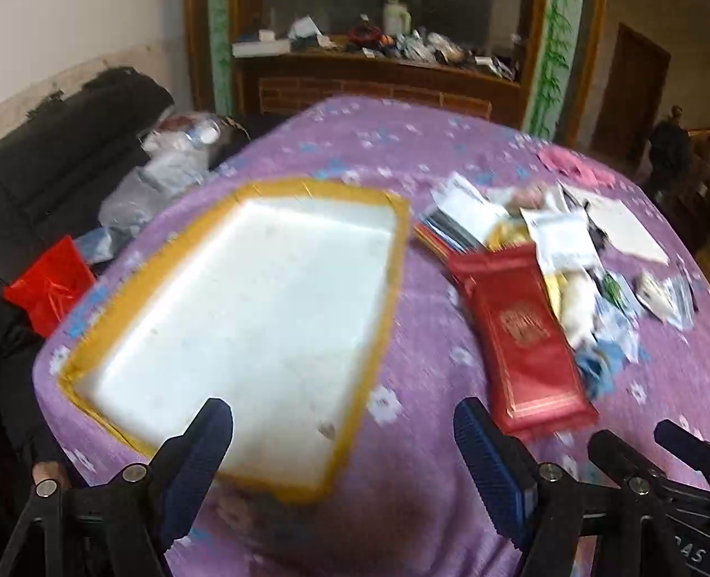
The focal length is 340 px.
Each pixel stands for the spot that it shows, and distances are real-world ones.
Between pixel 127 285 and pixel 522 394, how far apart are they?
0.286m

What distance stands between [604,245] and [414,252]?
0.216 meters

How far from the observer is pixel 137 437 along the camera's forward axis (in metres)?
0.167

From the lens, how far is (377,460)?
0.597ft

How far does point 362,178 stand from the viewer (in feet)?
1.318

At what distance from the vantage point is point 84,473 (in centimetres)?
14.8

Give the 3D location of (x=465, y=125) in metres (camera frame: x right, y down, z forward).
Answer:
(0.250, -0.371, 0.689)

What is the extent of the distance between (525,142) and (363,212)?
58.0 centimetres

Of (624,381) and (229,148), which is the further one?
(229,148)

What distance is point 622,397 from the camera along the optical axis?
0.718 ft

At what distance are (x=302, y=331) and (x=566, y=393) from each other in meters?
0.195

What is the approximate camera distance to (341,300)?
0.893 feet

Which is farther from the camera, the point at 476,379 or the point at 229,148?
the point at 229,148

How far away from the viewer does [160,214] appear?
0.350 m

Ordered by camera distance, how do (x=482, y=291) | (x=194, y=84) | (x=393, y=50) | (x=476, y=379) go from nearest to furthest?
(x=476, y=379) → (x=482, y=291) → (x=393, y=50) → (x=194, y=84)

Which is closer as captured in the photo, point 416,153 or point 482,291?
point 482,291

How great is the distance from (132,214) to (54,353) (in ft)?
2.310

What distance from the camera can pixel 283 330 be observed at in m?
0.245

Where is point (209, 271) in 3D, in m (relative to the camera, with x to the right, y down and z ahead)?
(-0.129, -0.016, 0.286)

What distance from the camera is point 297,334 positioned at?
24.3 cm

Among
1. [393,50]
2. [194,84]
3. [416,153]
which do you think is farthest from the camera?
[194,84]

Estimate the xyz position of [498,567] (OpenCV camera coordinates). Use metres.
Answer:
(0.082, 0.151, 0.130)

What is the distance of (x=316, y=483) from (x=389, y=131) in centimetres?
60.4
